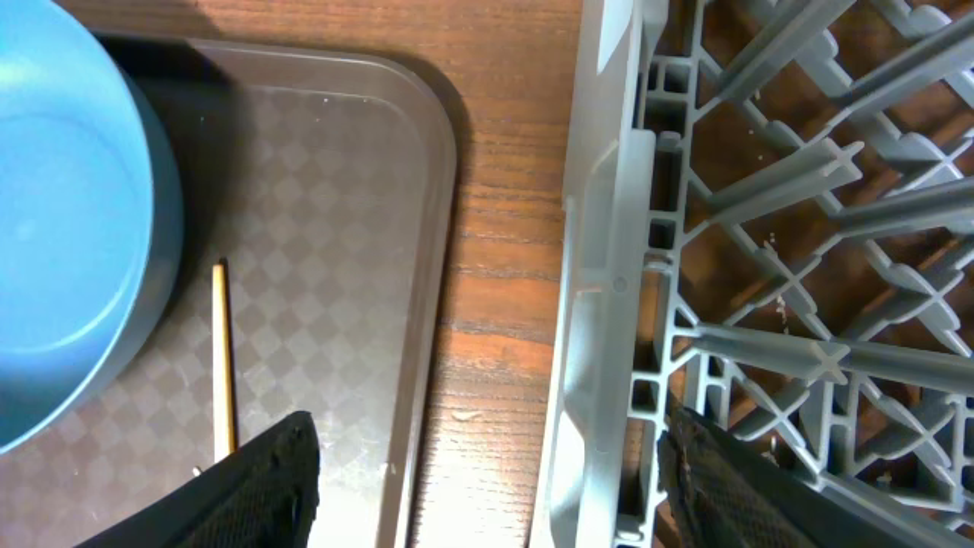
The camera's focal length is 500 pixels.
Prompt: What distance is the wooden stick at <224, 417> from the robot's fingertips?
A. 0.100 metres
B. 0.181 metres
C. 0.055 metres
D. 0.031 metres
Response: B

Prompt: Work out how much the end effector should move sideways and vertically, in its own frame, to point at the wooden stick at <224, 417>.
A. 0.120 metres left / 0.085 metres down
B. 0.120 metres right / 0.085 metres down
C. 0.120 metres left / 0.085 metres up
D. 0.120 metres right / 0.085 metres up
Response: A

